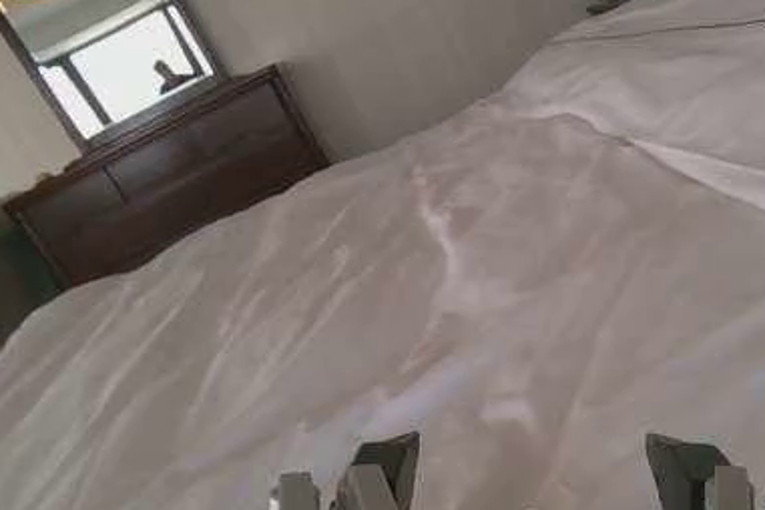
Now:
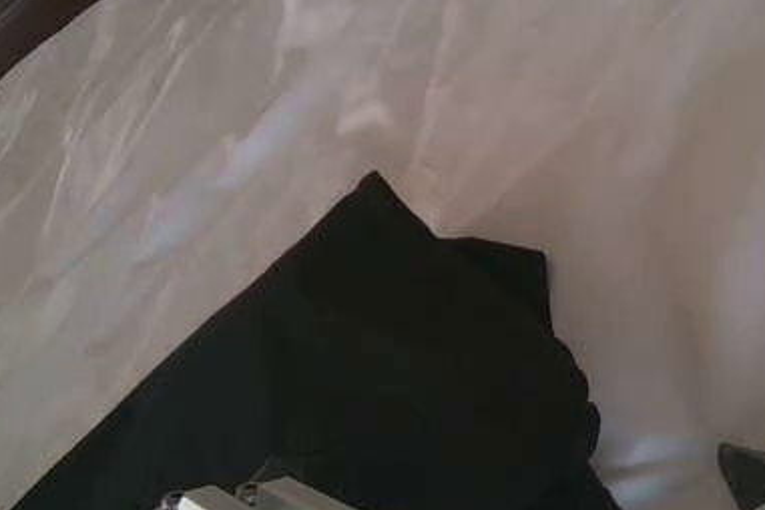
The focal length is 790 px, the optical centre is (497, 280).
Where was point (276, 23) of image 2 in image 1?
[436, 282]
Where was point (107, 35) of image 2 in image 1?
[275, 236]
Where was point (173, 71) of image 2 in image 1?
[335, 300]
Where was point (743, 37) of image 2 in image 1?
out of view
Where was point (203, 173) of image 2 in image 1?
[350, 418]
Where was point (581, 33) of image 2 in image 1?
[725, 400]
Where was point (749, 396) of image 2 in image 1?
out of view
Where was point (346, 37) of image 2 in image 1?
[503, 325]
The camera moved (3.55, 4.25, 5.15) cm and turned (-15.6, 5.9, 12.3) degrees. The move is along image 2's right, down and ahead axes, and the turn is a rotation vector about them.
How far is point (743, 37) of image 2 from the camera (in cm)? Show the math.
In image 1: out of view, so can't triangulate
Depth ≈ 29.1 cm
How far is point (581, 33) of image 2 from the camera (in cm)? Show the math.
In image 1: (725, 400)
Lens distortion: small
Corrected for the turn = (725, 400) rotated by (15.6, -5.9, -12.3) degrees = (637, 143)
Parallax in y = 143 - 33 = 110 px
Pixels from centre = 143 - 280 = -137 px
Depth = (focal length * move down - pixels from centre * move ahead) / parallax = (790 * 4.25 - (-137) * 5.15) / 110 = (3357.5 - (-705.55)) / 110 = 4063.05 / 110 = 36.9 cm
